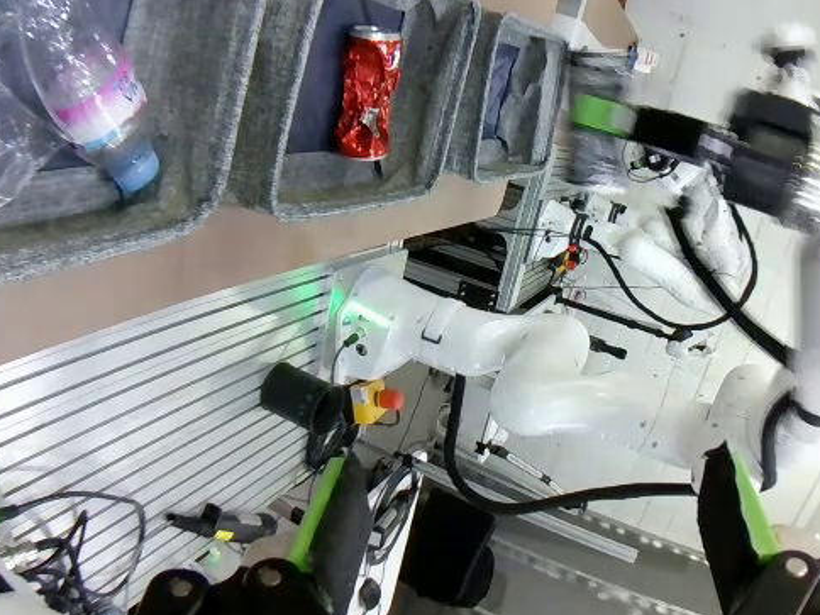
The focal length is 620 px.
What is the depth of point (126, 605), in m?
0.665
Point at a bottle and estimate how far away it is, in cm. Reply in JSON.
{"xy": [80, 70], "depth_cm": 25.1}
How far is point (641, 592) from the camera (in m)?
3.189
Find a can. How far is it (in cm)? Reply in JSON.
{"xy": [375, 51], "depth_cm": 51.8}
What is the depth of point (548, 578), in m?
3.106
